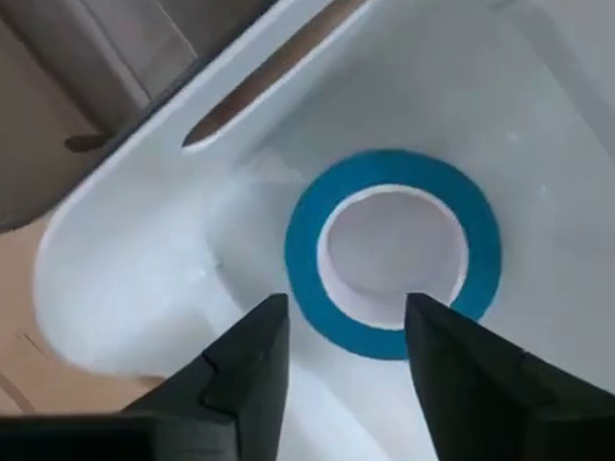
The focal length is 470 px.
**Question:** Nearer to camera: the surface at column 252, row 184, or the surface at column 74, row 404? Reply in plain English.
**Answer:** Pretty sure it's the surface at column 252, row 184.

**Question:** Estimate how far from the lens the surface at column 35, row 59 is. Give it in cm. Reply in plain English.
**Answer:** 15.2 centimeters from the camera.

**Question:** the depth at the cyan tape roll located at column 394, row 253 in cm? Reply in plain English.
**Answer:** Looks like 15.0 centimeters.

